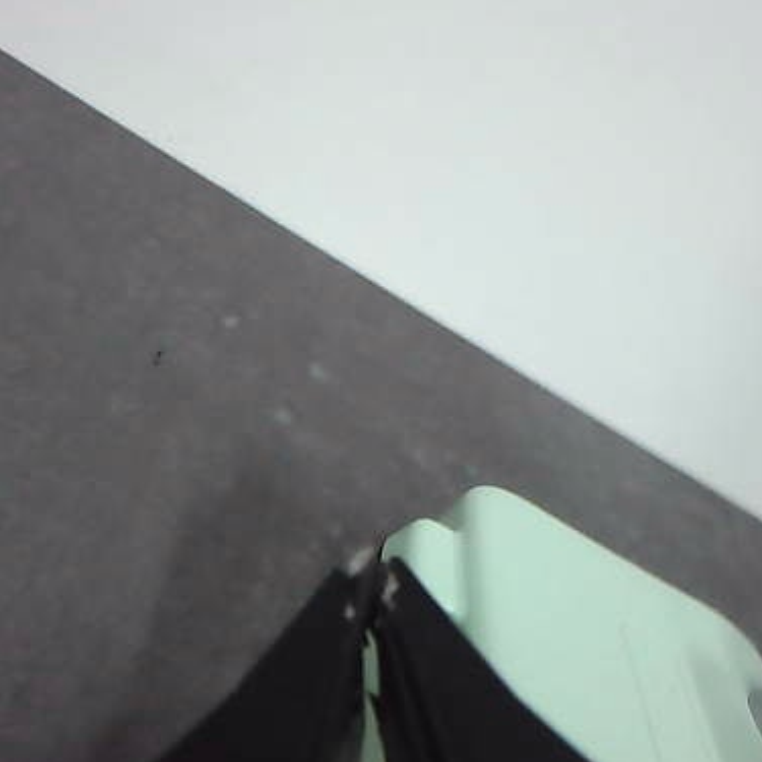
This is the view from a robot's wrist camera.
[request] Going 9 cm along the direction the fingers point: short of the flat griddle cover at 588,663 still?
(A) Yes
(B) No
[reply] (A)
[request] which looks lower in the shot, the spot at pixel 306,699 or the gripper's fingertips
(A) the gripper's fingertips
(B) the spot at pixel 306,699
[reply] (B)
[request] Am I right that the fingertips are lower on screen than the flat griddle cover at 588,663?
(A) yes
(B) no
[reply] (B)
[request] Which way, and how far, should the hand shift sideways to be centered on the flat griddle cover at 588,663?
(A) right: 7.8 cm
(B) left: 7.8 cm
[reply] (A)
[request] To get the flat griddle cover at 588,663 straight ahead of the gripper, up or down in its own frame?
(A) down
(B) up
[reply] (A)
